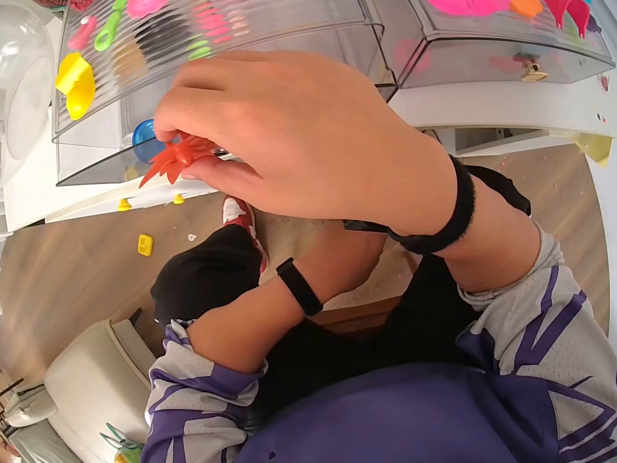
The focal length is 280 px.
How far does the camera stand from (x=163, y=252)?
1051mm

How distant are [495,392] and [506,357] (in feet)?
0.129

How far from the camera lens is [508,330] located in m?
0.202

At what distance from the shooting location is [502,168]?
91.7 centimetres

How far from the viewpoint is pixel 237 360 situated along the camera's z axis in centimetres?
31.7

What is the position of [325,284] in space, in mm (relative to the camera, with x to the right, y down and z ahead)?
(21, 62, 328)

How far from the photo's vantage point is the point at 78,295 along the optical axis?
3.685ft

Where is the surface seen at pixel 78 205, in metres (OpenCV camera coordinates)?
(-0.538, -0.065, 0.489)

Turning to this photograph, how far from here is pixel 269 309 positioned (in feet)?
1.028

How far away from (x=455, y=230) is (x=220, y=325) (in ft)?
0.918

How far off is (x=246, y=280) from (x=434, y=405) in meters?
0.449

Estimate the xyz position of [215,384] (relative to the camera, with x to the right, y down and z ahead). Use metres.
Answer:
(-0.113, 0.193, 0.297)

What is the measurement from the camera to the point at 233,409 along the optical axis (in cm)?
31.1

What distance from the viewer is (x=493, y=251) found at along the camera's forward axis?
0.192 meters

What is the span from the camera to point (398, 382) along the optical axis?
0.309 metres
